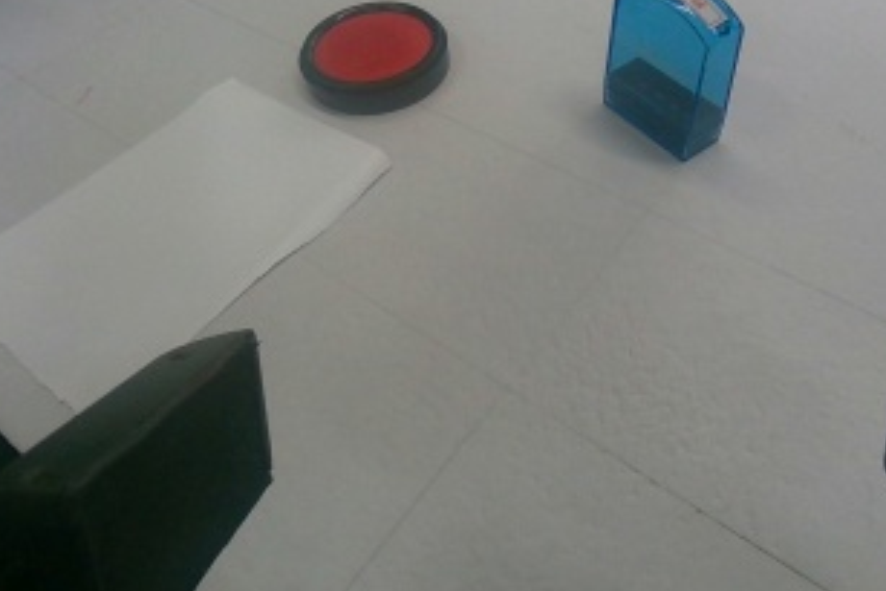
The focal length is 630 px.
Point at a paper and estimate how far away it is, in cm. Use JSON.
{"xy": [96, 286], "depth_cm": 23.8}
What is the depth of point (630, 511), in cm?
18.2
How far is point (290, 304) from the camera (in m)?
0.229
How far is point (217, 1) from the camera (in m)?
0.341
